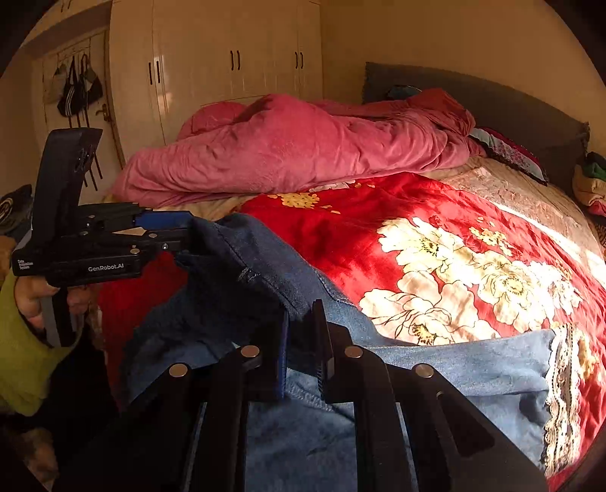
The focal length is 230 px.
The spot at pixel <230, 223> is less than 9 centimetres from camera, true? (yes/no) no
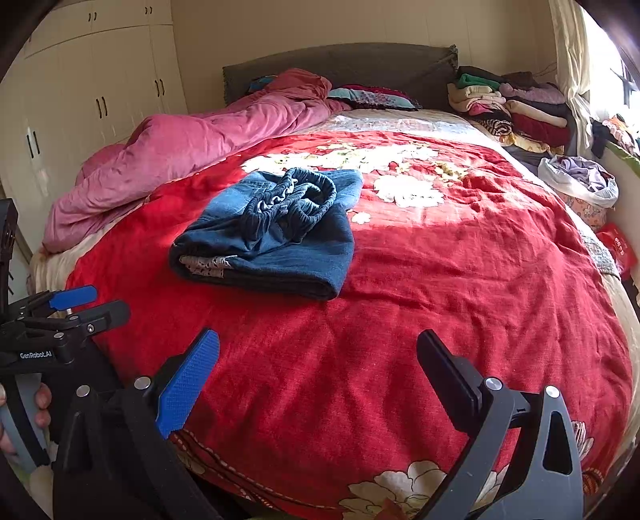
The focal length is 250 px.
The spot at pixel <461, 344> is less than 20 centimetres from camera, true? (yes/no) yes
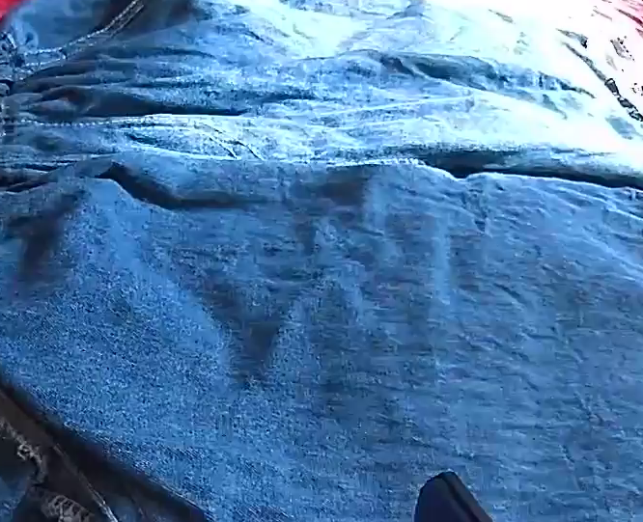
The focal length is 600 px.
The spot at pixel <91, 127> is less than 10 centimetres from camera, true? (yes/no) no
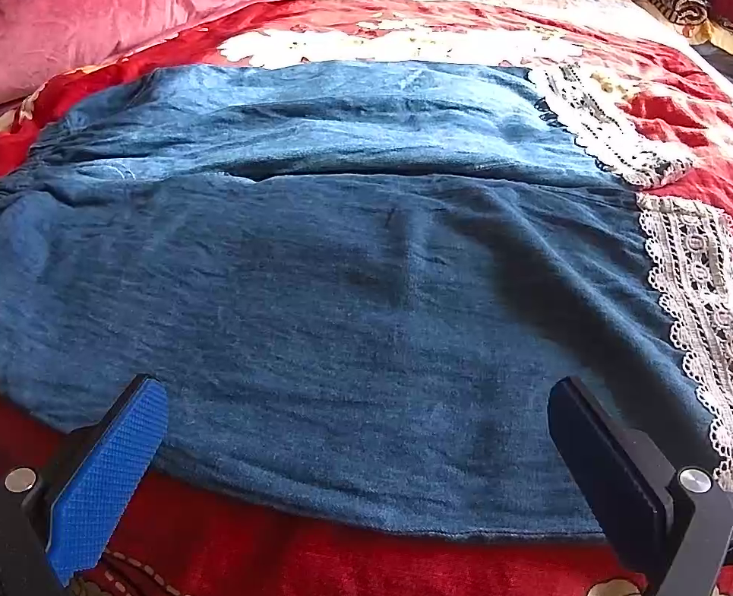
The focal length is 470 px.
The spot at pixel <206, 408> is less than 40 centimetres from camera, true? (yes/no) yes
